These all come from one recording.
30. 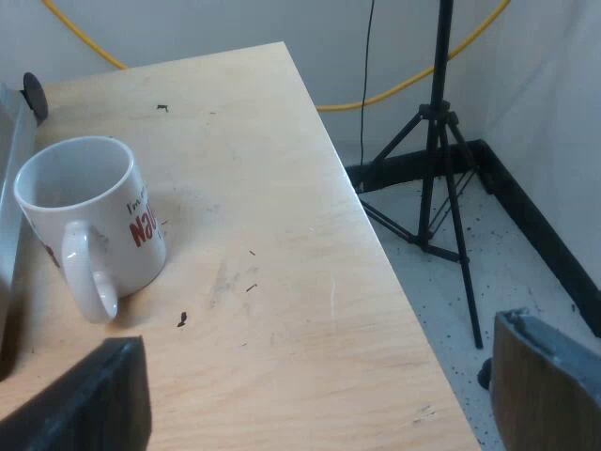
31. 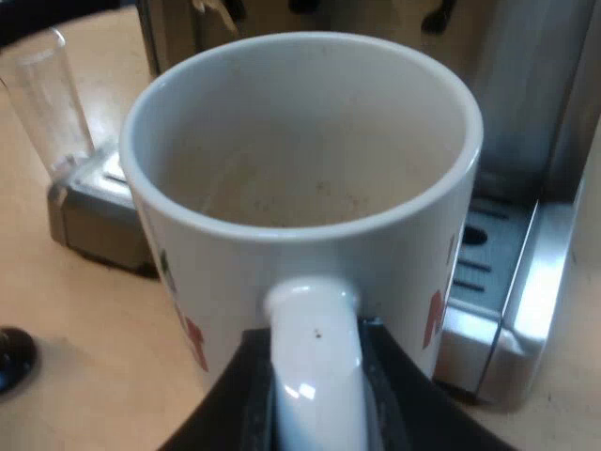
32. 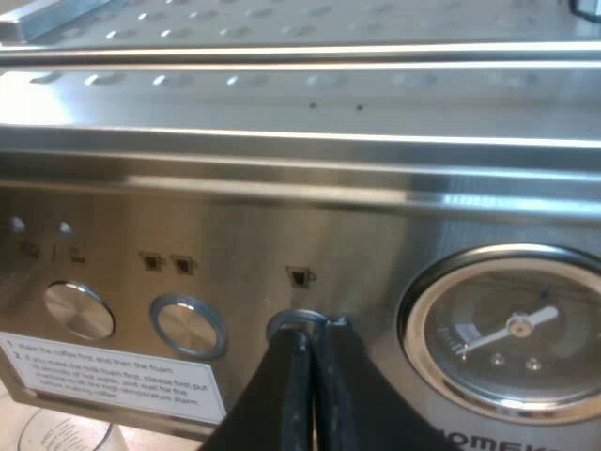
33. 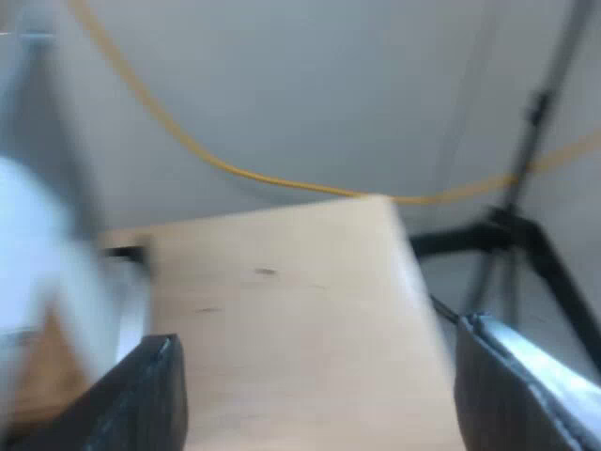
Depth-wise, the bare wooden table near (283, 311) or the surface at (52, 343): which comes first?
The surface at (52, 343)
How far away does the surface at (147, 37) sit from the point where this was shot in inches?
37 inches
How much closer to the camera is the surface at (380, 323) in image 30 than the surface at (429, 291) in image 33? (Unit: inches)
46 inches
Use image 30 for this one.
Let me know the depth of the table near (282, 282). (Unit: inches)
17 inches
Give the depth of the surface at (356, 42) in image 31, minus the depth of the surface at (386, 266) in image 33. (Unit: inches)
-19 inches
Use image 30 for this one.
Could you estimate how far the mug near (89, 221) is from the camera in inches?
15 inches
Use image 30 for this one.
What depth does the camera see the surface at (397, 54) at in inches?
51 inches
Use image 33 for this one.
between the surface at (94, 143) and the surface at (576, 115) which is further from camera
The surface at (576, 115)
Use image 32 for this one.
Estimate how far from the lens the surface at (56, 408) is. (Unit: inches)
7 inches
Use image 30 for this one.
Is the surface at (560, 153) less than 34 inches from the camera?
No
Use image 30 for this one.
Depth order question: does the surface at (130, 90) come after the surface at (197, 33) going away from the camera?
No
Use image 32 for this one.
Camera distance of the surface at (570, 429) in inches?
5 inches
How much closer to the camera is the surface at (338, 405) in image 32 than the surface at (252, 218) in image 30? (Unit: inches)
16 inches
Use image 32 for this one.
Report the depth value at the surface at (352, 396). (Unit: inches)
3 inches
